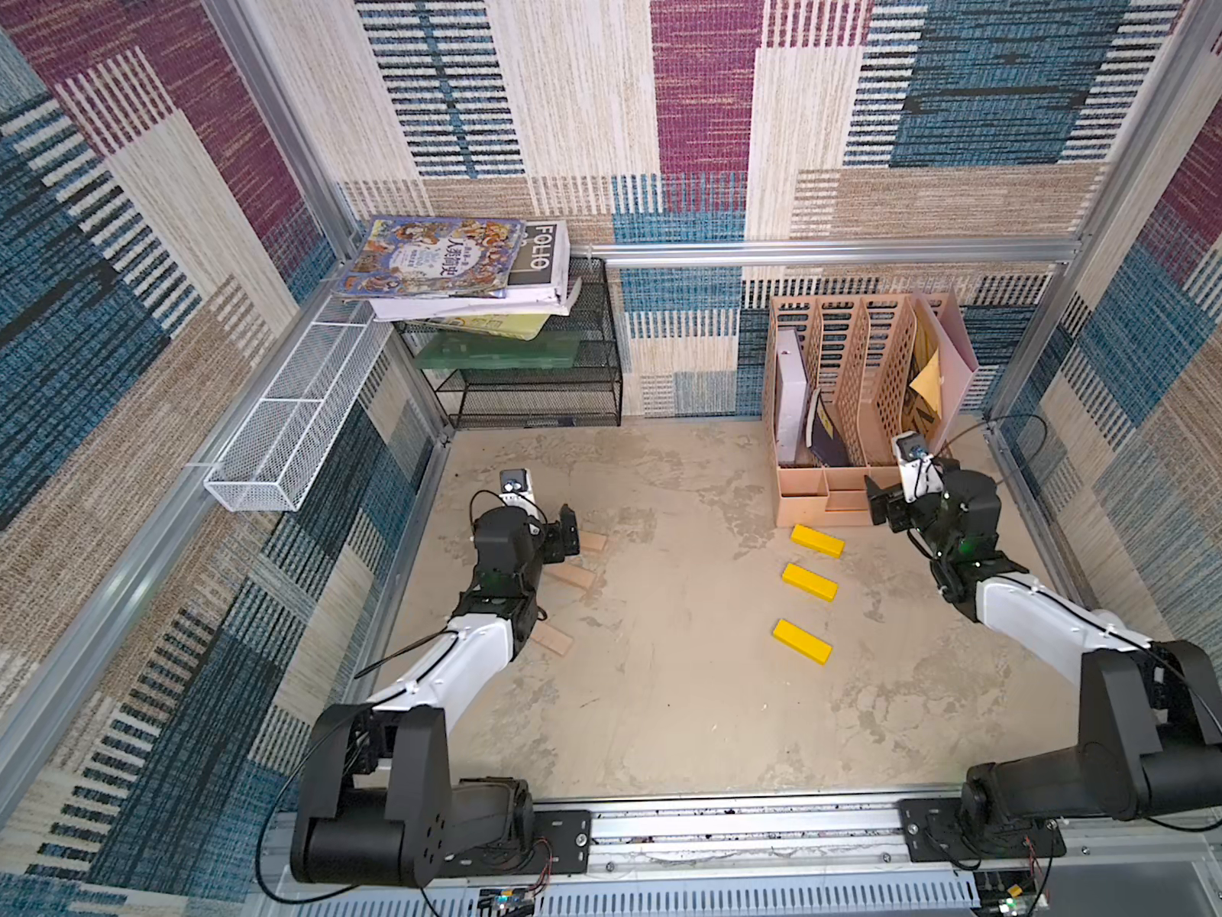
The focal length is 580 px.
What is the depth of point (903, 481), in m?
0.80
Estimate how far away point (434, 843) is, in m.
0.44
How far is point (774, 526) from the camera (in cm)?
105.4
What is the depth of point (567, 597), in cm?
97.5
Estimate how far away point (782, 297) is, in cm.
105.0
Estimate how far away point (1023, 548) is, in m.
1.04
